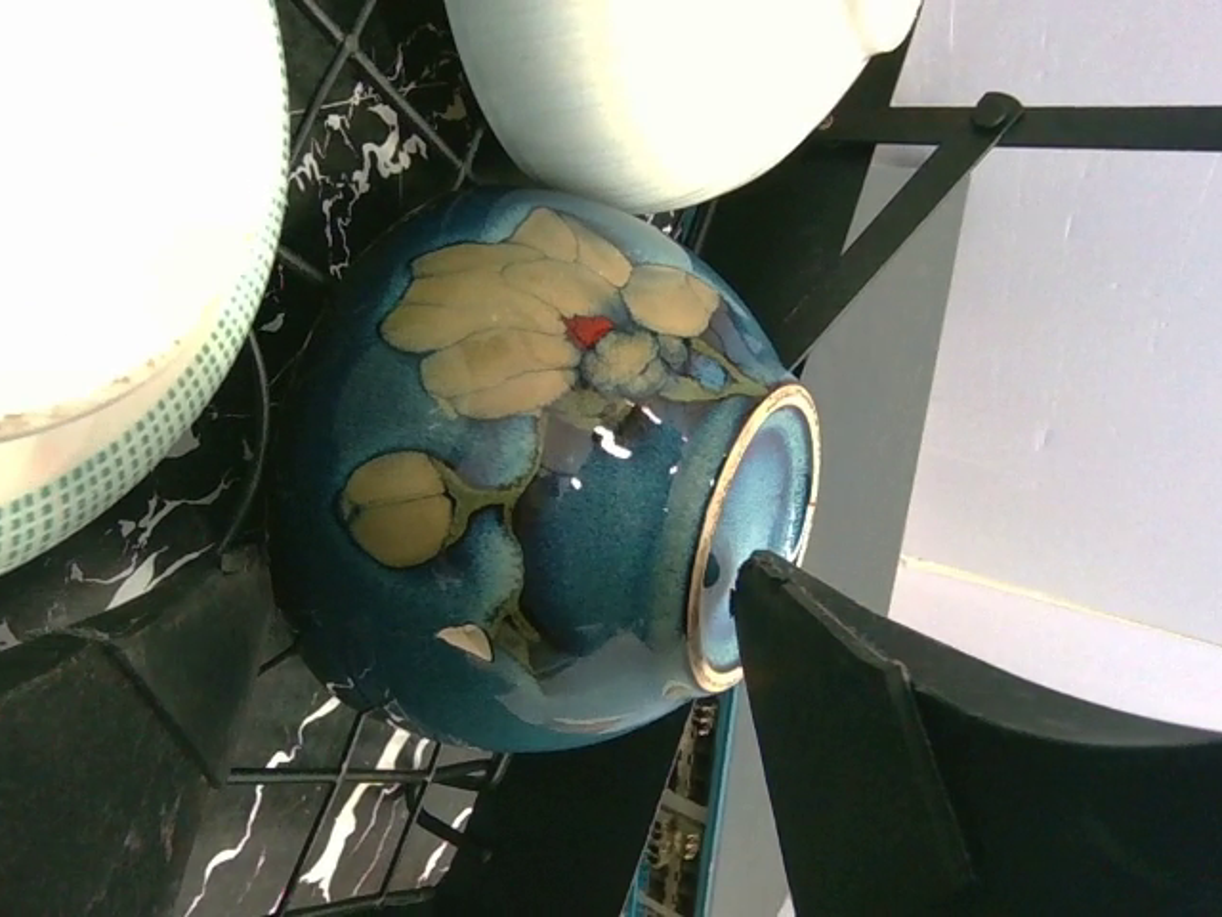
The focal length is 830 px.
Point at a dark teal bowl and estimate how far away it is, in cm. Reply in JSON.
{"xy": [548, 457], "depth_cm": 13.1}
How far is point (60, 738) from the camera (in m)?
0.083
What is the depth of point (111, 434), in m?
0.095
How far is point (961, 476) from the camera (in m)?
0.638
